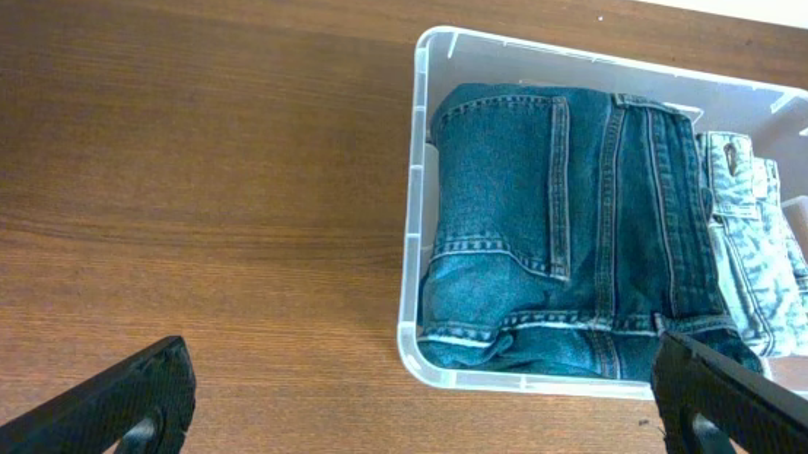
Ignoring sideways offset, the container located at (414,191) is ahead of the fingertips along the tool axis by 22 centimeters.
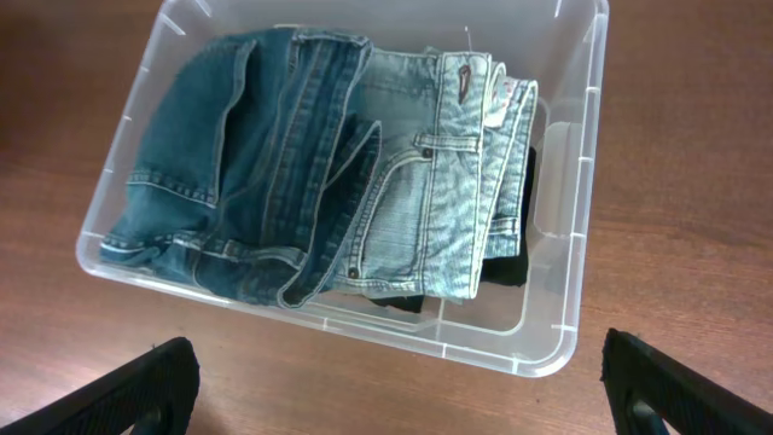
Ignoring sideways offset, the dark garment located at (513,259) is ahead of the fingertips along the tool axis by 19 centimeters.
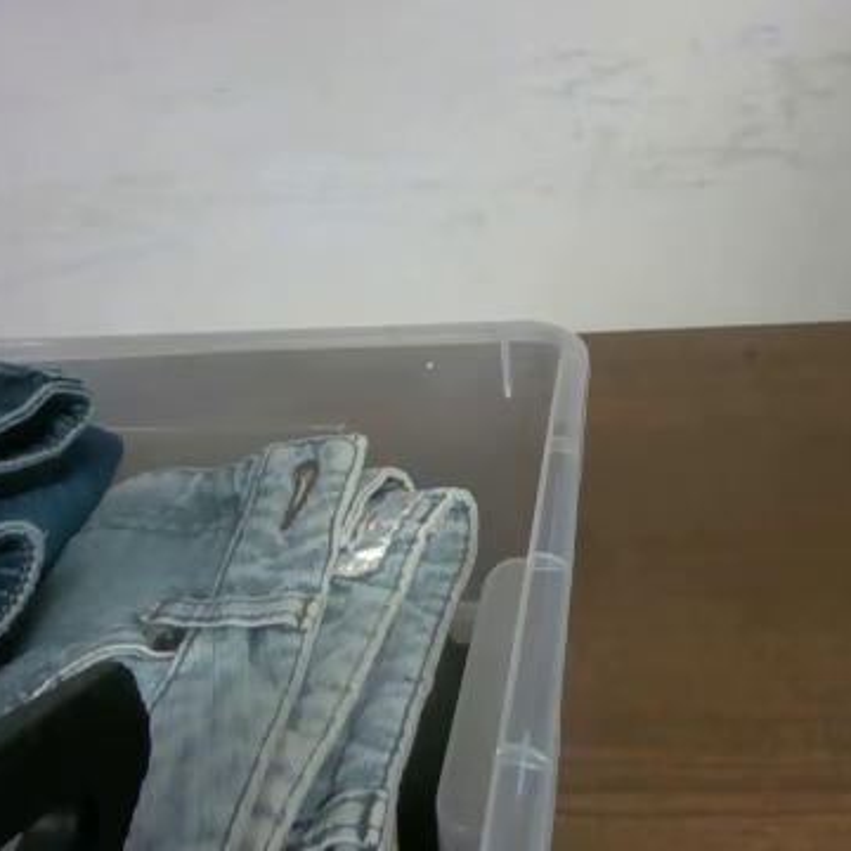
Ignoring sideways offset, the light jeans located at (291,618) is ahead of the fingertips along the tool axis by 10 centimeters.
